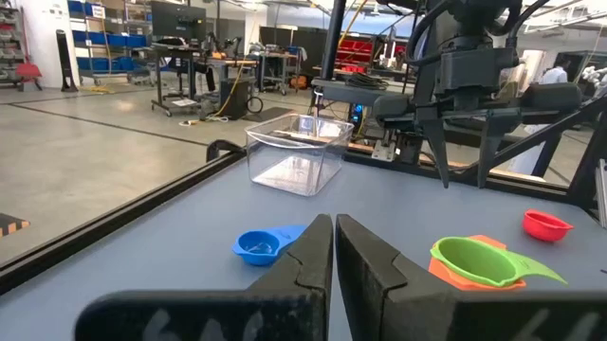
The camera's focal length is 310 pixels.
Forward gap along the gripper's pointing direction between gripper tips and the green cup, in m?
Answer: about 0.172 m
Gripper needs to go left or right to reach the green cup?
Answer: right
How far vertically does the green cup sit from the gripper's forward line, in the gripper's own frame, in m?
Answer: down: 0.147 m
